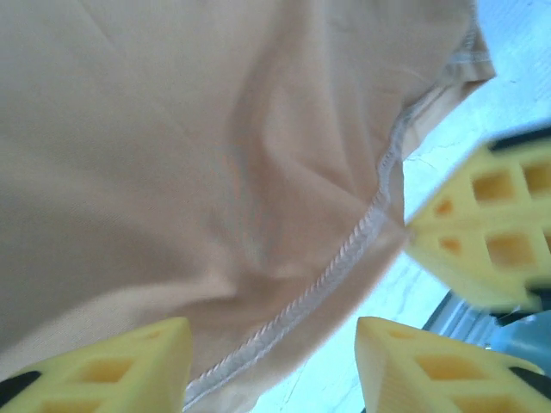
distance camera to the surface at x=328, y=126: 0.160 metres
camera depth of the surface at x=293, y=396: 0.174 metres
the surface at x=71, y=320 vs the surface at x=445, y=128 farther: the surface at x=445, y=128
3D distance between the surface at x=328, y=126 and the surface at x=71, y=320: 0.129 metres
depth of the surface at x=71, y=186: 0.102 metres
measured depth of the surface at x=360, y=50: 0.176 metres
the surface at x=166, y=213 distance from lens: 0.121 metres
